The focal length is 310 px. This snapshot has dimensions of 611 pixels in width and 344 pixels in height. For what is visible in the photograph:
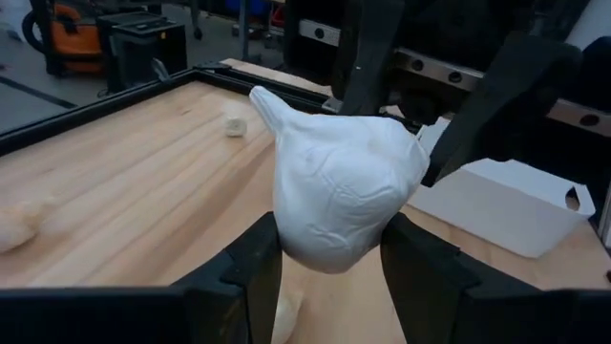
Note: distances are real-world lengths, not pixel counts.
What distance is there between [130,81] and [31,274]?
2.279 m

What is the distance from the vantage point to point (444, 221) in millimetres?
389

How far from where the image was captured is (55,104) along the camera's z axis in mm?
2025

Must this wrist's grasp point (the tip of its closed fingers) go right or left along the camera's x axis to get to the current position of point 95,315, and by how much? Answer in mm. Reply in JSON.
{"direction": "left", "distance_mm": 34}

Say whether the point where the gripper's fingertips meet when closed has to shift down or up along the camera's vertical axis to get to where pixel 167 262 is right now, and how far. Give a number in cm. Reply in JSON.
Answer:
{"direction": "down", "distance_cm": 6.1}

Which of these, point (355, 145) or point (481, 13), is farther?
point (481, 13)

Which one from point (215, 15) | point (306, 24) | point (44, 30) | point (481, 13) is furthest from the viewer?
point (215, 15)

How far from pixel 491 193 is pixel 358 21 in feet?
0.909

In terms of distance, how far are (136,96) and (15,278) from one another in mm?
352

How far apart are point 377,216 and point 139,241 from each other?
28.5cm

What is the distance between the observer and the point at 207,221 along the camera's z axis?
1.091 ft

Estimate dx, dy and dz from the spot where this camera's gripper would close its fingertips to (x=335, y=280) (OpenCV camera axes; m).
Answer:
(0.016, 0.082, 0.186)

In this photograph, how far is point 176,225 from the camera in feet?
1.054

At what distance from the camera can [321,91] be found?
676 mm

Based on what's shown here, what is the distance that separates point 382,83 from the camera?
145 mm

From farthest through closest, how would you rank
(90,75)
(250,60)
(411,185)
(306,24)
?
(250,60) → (90,75) → (306,24) → (411,185)

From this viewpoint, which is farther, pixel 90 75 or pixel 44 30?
pixel 90 75

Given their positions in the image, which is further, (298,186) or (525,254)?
(525,254)

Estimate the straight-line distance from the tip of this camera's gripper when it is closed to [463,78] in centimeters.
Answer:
9.9

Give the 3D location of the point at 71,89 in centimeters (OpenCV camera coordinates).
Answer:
(-172.7, -62.4, 223.3)

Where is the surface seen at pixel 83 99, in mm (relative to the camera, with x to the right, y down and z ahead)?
(-1571, -525, 2143)

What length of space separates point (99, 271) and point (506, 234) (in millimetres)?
417

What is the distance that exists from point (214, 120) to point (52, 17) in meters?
2.569

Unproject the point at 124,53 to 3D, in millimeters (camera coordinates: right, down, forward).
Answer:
(-1213, -806, 2028)

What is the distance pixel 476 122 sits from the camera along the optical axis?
0.118 metres

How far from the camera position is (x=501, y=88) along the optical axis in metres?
0.125

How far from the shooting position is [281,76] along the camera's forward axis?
73.0cm
